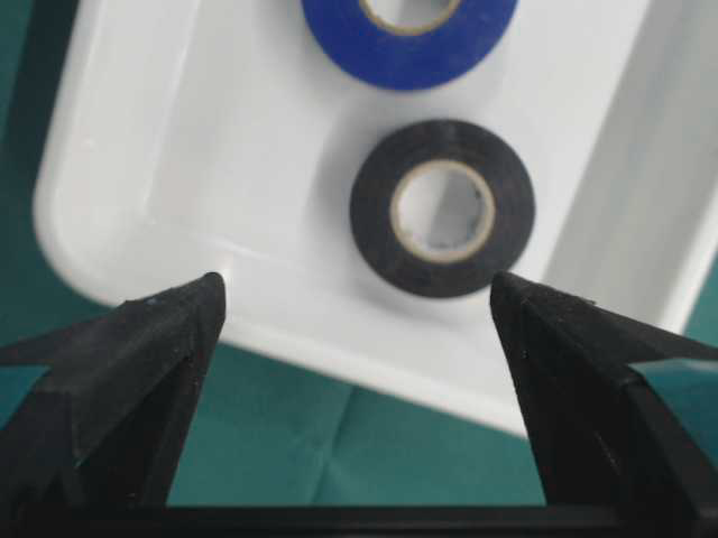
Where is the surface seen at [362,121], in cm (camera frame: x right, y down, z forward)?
(0.6, -5.4, 27.2)

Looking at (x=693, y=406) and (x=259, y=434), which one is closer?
(x=693, y=406)

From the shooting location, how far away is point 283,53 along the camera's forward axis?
10.52 inches

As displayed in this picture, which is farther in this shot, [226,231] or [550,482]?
[226,231]

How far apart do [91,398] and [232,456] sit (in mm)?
212

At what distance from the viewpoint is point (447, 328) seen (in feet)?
0.933

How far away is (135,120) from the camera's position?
0.263m

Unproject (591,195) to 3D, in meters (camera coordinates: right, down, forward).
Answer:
(0.093, -0.026, 0.273)

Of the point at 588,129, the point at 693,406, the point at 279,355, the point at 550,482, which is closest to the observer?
the point at 693,406

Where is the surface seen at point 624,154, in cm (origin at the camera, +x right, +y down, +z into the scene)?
(10.5, -4.2, 27.0)

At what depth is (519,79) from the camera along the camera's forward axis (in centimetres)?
26.7

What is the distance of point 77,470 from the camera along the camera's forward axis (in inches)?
3.69

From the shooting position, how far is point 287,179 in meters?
0.276

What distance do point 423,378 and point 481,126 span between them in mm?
98

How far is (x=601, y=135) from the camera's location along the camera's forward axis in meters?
0.270

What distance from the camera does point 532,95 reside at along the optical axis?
0.880 ft

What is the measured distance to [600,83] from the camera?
267mm

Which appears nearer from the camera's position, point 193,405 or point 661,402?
point 661,402

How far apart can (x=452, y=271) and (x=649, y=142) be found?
0.089 metres

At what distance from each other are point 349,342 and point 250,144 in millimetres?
85

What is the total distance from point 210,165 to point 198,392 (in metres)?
0.144

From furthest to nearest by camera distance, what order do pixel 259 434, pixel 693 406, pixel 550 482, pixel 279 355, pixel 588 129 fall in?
pixel 259 434
pixel 588 129
pixel 279 355
pixel 550 482
pixel 693 406

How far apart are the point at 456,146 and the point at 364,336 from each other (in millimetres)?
80
